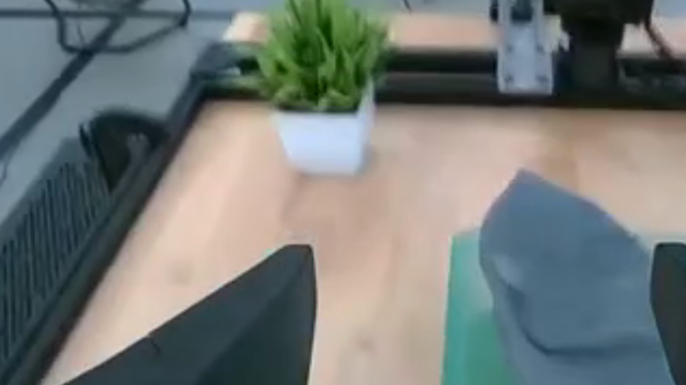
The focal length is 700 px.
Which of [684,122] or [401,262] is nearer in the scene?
[401,262]

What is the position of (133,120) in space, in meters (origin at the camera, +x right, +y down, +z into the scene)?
(-0.180, -0.064, 0.622)

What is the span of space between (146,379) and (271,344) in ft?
0.066

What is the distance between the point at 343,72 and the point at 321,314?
174 mm

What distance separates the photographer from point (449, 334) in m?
0.385

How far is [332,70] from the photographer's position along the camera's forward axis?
1.668ft

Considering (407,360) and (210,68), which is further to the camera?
(210,68)

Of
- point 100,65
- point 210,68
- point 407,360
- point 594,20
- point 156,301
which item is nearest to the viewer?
point 407,360

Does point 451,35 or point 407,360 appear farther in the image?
point 451,35

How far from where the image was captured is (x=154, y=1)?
2.862 meters

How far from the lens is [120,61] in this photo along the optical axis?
2.526 m

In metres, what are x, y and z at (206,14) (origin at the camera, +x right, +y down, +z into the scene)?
(-0.524, -0.695, 2.739)

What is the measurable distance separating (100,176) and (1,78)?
2.154 metres

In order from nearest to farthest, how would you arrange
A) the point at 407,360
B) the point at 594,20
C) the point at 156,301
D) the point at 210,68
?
the point at 407,360
the point at 156,301
the point at 594,20
the point at 210,68

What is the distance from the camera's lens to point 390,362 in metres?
0.446

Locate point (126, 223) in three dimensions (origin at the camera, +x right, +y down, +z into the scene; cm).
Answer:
(-16.4, 2.3, 55.7)

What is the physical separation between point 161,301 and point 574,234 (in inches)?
11.80

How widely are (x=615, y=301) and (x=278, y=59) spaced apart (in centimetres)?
29.9

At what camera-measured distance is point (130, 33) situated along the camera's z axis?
105.51 inches

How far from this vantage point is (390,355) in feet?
1.473

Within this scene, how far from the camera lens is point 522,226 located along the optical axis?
33.1cm

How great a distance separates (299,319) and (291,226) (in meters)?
0.450

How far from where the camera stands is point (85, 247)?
1.736ft
